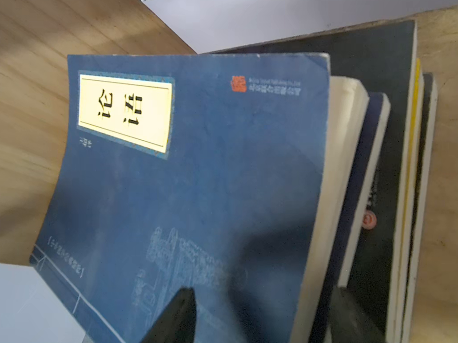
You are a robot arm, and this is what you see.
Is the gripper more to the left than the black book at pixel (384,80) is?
yes

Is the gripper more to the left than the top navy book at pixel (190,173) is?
no

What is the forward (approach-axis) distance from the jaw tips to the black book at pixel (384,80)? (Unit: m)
0.059 meters

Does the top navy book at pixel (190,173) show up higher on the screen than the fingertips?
yes

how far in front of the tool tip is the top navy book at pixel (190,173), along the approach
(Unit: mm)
39 millimeters

